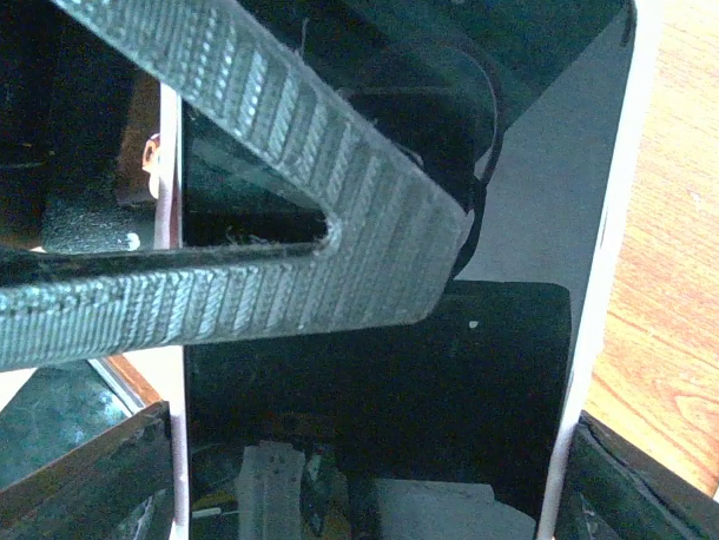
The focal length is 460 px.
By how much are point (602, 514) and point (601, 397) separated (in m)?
0.157

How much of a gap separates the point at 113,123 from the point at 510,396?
9.1cm

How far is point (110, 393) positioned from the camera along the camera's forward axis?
23.0 centimetres

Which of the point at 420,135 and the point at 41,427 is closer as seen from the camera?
the point at 420,135

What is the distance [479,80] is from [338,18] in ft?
0.080

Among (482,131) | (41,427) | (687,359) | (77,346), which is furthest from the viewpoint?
(41,427)

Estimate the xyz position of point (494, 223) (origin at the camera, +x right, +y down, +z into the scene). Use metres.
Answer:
(0.023, -0.008, 0.077)

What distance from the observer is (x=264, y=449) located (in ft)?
0.278

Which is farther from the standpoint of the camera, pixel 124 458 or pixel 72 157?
pixel 72 157

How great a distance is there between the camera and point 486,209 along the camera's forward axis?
0.076 meters

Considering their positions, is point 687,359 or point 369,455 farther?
point 687,359

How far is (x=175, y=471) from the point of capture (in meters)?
0.078

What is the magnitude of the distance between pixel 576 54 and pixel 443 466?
2.89 inches

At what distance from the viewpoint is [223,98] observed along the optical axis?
0.046m

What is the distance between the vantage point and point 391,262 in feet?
0.178

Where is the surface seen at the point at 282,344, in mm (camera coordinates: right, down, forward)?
(-14, 13, 82)

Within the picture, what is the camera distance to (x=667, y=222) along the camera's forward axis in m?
0.210

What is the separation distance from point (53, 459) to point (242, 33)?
0.851ft

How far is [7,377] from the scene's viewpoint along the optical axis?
0.838 ft

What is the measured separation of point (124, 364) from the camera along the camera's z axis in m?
0.244

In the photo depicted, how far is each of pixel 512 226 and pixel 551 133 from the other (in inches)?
0.63

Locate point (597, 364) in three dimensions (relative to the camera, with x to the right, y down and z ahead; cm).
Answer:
(10.6, 4.2, 20.3)

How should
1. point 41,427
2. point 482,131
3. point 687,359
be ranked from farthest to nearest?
1. point 41,427
2. point 687,359
3. point 482,131
